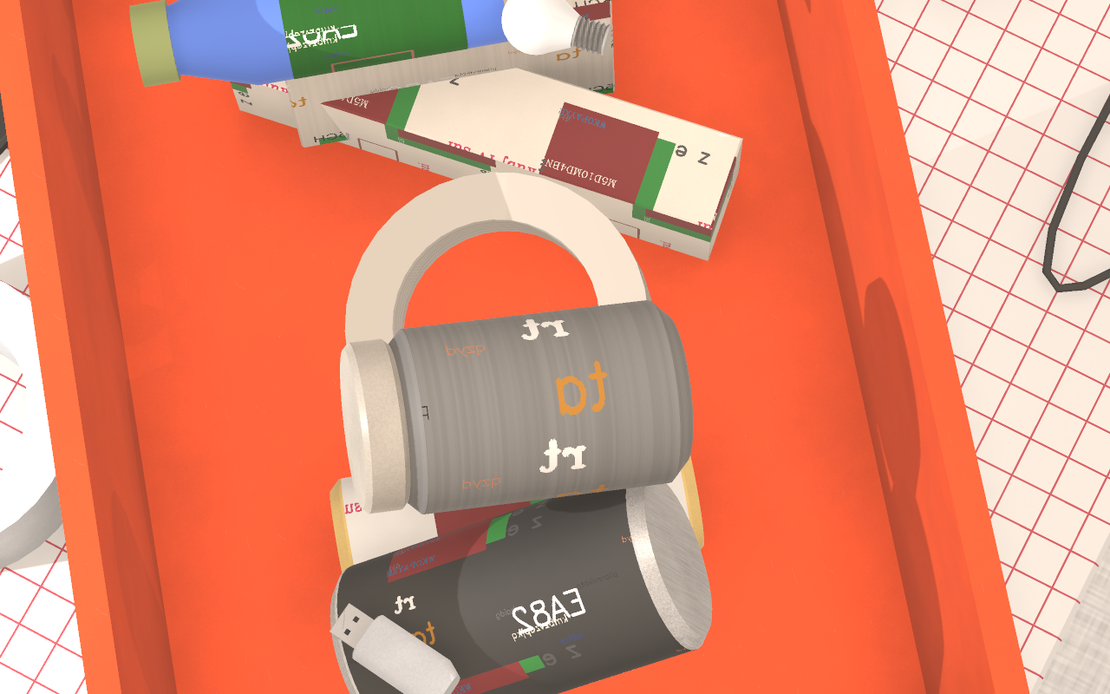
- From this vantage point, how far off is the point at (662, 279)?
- About 1216 millimetres.
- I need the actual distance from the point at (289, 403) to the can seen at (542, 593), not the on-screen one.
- About 184 millimetres.
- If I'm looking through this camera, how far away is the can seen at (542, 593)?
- About 1063 millimetres.
